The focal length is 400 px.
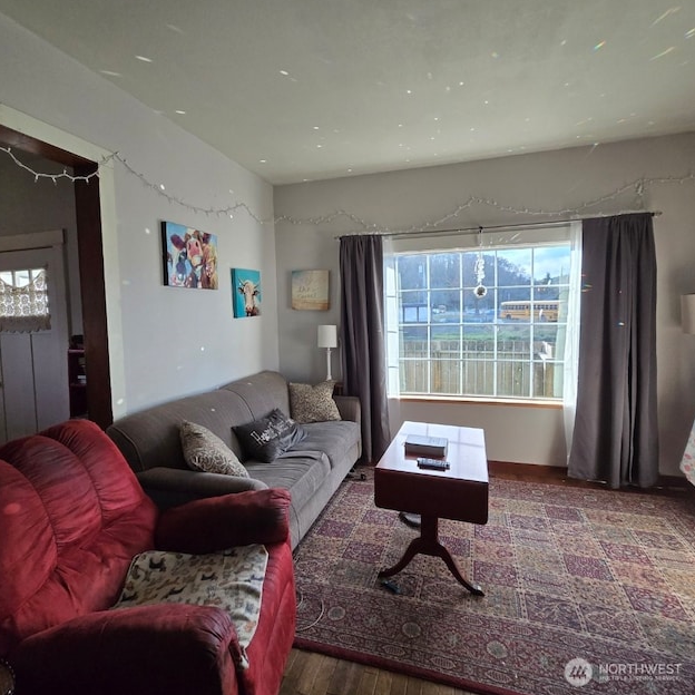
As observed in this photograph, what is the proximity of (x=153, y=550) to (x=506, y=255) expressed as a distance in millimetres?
3252

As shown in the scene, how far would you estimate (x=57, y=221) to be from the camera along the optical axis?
119 inches

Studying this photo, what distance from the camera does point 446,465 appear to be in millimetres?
2082

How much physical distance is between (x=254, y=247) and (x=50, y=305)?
65.3 inches

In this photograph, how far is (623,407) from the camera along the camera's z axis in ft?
9.92

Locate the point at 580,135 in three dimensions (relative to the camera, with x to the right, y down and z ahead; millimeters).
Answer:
(1687, -1536, 2917)

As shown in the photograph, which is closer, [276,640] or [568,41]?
[276,640]

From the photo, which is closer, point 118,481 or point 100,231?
point 118,481

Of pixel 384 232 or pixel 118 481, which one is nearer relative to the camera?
pixel 118 481

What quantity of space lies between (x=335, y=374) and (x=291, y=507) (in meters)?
1.86

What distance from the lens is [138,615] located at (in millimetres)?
1049

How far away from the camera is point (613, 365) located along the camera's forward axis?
9.98ft

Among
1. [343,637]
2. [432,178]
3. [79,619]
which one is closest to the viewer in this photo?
[79,619]

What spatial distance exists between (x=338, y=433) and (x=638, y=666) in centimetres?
200

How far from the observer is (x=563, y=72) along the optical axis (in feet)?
6.88

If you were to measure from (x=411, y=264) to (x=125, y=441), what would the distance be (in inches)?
106

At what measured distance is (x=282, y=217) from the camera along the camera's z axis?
388 cm

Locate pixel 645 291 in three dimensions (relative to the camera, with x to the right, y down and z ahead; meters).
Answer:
(2.19, -0.41, 2.97)

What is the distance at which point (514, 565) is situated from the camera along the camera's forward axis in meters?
2.19

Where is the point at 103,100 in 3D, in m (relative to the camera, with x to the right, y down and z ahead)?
(-1.28, -1.29, 2.09)

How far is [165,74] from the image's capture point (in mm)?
2031

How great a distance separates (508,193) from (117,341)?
3.08 m

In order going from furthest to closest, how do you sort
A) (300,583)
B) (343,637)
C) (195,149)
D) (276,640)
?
(195,149)
(300,583)
(343,637)
(276,640)
